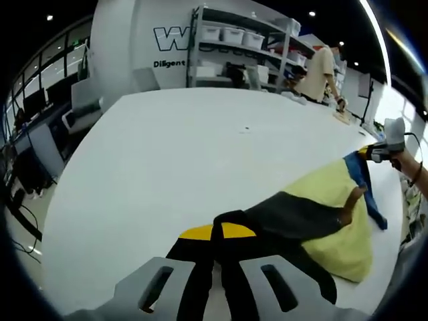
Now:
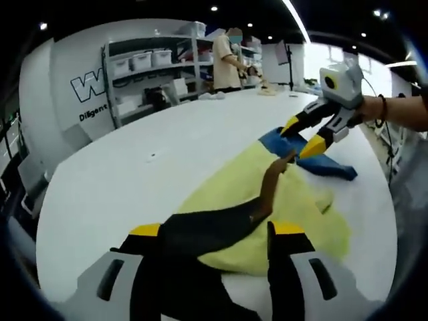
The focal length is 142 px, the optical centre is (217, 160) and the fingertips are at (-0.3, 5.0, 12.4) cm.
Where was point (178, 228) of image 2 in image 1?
[287, 205]
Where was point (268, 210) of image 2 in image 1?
[349, 221]
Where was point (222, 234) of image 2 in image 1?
[320, 224]
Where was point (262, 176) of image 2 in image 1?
[348, 194]
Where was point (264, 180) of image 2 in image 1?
[349, 197]
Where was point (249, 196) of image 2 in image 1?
[337, 204]
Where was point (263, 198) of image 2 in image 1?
[346, 209]
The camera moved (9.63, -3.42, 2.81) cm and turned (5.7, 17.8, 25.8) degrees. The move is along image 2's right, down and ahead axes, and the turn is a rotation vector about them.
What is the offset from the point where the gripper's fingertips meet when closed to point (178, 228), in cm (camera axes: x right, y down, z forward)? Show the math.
Match in image 1: (287, 205)
Lens distortion: too large to triangulate
Depth ≈ 14.7 cm
Right of the camera ≈ -4.5 cm
Down from the camera ≈ 7.9 cm
Offset = (right, down, depth) − fingertips = (-4.5, 7.9, 14.7) − (-0.3, 5.0, 12.4) = (-4.2, 2.9, 2.3) cm
If I closed now, would that point be between the fingertips? no
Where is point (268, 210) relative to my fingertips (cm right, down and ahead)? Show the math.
Match in image 1: (349, 221)
Lens distortion: too large to triangulate
Depth ≈ 13.7 cm
Right of the camera ≈ 5.4 cm
Down from the camera ≈ 5.4 cm
Offset = (right, down, depth) − fingertips = (5.4, 5.4, 13.7) − (-0.3, 5.0, 12.4) = (5.7, 0.4, 1.3) cm
If I closed now, would that point be between the fingertips? no
